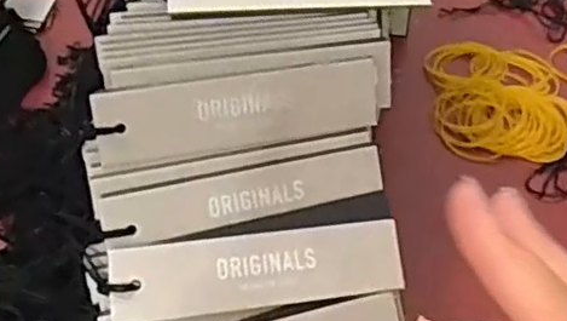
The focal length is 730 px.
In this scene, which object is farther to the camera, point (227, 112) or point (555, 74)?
point (555, 74)

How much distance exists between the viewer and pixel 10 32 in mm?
487

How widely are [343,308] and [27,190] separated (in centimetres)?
19.5

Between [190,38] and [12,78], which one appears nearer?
[190,38]

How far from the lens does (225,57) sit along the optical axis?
0.339 m

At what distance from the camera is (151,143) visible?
0.328 meters

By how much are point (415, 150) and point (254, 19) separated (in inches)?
5.84

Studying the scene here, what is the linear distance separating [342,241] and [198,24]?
12.2cm

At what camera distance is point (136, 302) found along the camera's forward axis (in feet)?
1.018

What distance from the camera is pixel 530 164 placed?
0.442 m

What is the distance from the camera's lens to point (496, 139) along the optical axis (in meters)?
0.450

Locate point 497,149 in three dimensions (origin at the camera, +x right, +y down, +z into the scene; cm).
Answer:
(13.3, -0.7, 44.8)

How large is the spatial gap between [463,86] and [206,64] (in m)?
0.210

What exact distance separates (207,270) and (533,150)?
0.234 m

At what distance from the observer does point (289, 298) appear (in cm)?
32.0

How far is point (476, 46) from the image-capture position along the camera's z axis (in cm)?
50.5

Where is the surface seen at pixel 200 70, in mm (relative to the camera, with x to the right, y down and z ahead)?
(-37, -40, 334)

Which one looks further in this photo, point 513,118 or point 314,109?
point 513,118

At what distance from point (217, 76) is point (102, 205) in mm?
75

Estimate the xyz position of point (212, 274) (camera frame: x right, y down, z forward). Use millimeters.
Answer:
(-30, 48, 316)

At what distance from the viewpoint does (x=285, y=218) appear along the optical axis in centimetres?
33.2
